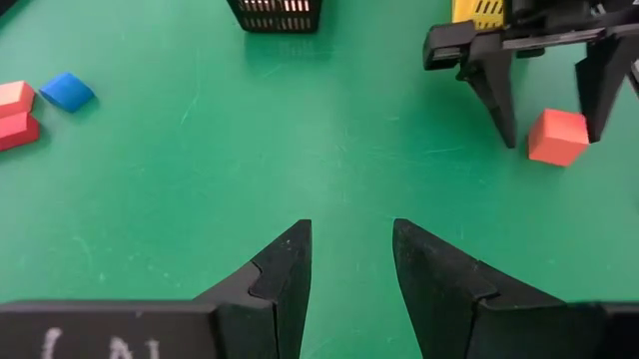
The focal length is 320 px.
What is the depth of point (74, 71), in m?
0.345
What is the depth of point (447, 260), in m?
0.075
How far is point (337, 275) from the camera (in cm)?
22.1
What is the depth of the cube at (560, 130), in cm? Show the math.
Physical span ≈ 4.1 cm
Edge pixels: (554, 163), (564, 111)
Span in pixels = sqrt((564 - 554)^2 + (163 - 111)^2) = 53 px
Depth = focal length * physical span / span in pixels = 320 * 4.1 / 53 = 24.8 cm
